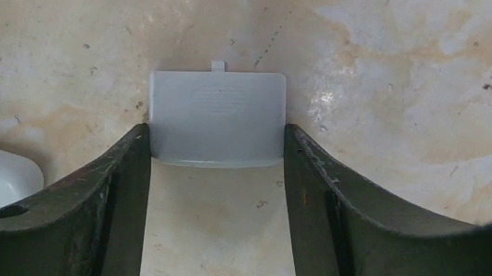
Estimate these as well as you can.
Query: How wide is the flat grey-white battery cover @ [217, 108], so I know how far to open the claw?
Result: Close to 0.049 meters.
